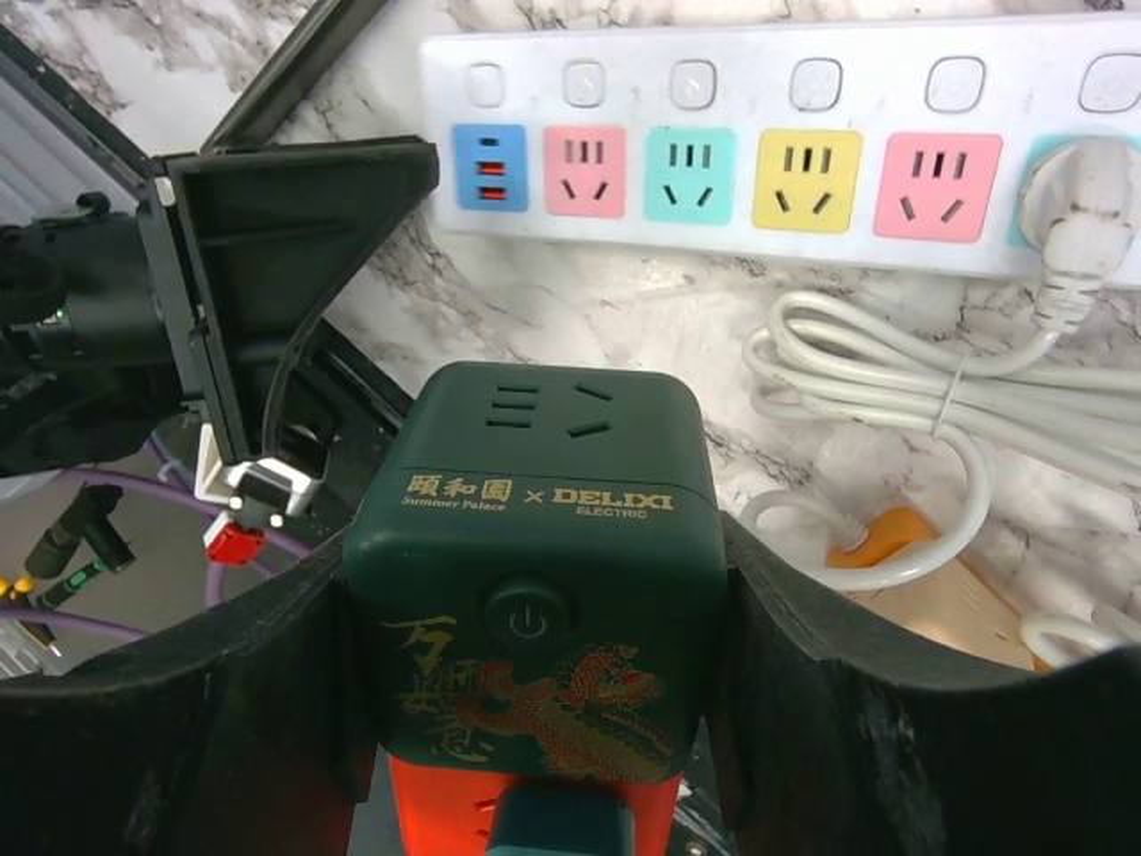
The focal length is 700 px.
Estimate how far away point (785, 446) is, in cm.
31.4
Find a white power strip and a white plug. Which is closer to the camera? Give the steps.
White power strip: pixel (842, 143), depth ≈ 23.8 cm
White plug: pixel (1079, 213), depth ≈ 19.6 cm
Compare the depths: 19.6 < 23.8
Closer to the camera: white plug
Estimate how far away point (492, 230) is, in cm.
30.5
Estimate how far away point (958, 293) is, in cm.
26.7
